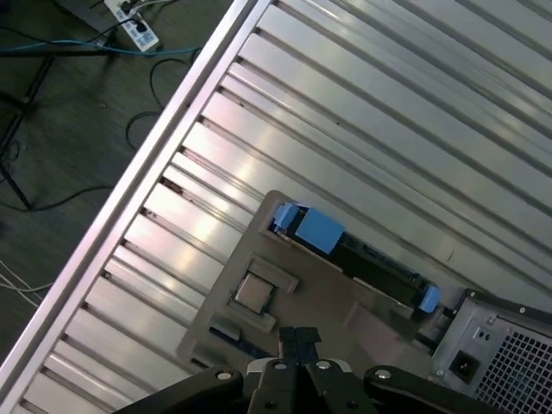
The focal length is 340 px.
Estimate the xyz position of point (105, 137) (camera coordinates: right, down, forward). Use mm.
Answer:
(-601, -262, 1214)

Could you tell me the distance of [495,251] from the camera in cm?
38.5

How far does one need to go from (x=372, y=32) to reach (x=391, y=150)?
0.456ft

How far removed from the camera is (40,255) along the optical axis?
1.197 meters

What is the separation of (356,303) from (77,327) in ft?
0.996

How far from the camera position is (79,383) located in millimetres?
365

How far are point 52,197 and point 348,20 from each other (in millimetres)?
1202

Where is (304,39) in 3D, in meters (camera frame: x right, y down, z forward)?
(0.035, -0.196, 0.389)

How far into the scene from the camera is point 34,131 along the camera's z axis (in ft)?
3.936

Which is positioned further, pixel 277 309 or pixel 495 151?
pixel 495 151

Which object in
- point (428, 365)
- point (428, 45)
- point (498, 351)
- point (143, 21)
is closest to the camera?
point (428, 365)

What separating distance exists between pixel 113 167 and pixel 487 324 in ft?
3.953

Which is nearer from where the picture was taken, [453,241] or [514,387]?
[514,387]

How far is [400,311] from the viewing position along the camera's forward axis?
0.367 m

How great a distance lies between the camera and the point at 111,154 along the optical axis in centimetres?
121.4

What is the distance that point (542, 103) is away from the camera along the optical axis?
1.292 feet

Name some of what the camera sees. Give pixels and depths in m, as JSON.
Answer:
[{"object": "chip", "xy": [252, 292], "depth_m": 0.357}, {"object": "disk", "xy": [362, 260], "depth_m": 0.224}]

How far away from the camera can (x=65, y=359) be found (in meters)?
0.367
